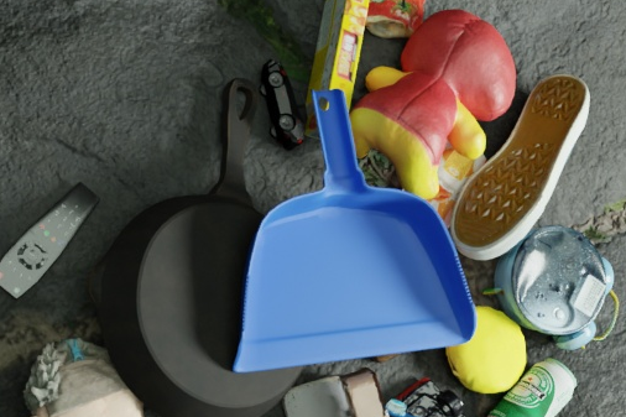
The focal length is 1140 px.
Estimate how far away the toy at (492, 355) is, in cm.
120.0
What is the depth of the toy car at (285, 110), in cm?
114.8
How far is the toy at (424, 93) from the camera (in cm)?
116.6
